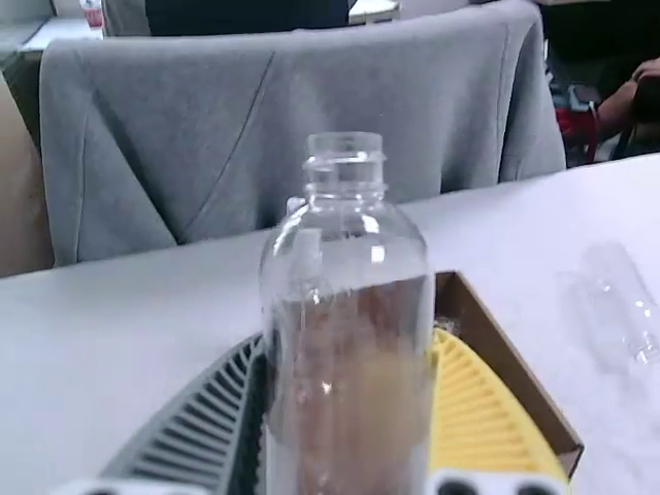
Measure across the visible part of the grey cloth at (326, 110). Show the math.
Physical span ≈ 49.9 cm
Opposite edges: (43, 156), (544, 76)
Span in the image = √((544 - 43)² + (156 - 76)²) = 507 px
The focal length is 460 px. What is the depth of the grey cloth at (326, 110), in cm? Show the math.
Distance from the camera = focal length × physical span / span in the image = 460 × 49.9 / 507 = 45.3 cm
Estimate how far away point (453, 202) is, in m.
0.527
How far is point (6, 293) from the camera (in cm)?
45.2
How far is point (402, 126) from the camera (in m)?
0.492
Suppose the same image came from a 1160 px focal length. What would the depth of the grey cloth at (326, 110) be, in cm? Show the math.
Distance from the camera = focal length × physical span / span in the image = 1160 × 49.9 / 507 = 114.2 cm
